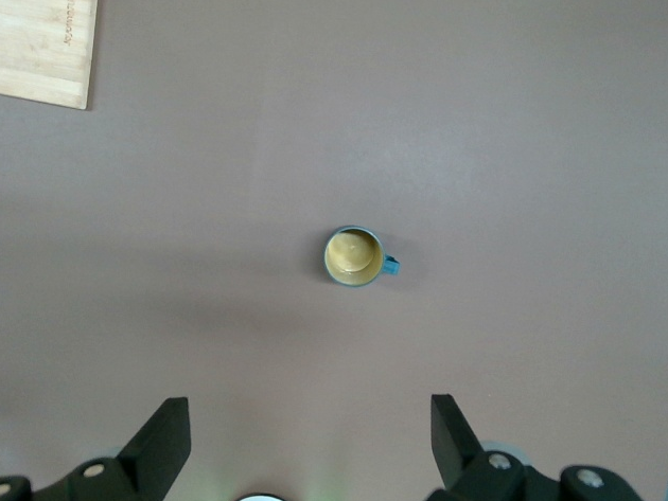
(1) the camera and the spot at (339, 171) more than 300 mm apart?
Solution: yes
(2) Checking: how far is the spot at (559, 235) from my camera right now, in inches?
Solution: 24.9 in
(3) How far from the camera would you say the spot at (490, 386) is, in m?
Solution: 0.664 m
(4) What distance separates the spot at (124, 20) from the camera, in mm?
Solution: 600 mm
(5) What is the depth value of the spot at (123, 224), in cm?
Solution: 63.8 cm
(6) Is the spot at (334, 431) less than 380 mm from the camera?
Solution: no
